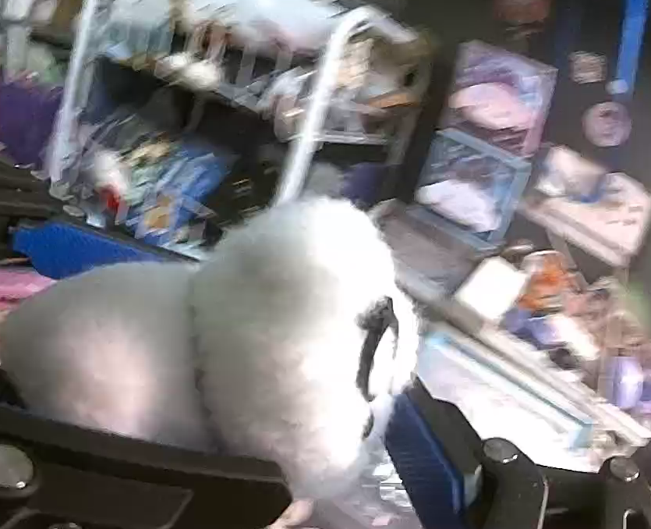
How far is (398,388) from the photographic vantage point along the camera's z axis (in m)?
0.095

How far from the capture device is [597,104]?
477 mm

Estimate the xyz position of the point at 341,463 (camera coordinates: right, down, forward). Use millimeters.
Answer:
(4, 36, 82)

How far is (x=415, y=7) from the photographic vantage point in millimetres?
526

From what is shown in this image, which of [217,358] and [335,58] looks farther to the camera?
[335,58]

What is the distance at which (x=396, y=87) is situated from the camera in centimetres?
52.5

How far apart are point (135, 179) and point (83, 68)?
0.584ft

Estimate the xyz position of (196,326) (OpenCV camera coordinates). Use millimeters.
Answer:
(-23, 11, 83)

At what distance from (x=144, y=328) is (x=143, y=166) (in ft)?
1.649

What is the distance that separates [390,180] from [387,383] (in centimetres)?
53.4

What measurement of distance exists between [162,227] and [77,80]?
0.787 ft

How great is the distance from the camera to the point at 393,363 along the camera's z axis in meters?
0.091

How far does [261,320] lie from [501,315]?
38.2 centimetres

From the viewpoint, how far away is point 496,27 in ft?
1.424

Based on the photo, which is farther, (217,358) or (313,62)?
(313,62)

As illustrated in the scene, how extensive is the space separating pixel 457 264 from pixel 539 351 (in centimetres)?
11.3

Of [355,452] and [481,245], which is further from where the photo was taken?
[481,245]

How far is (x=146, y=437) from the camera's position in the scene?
0.073 meters

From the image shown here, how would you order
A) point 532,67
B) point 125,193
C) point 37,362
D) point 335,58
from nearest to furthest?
point 37,362, point 335,58, point 532,67, point 125,193

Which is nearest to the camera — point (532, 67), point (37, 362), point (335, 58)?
point (37, 362)

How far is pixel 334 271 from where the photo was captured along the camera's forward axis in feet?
0.270

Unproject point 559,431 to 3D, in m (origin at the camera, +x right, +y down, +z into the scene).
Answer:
(0.223, 0.152, 0.384)

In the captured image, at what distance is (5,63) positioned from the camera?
0.611 meters
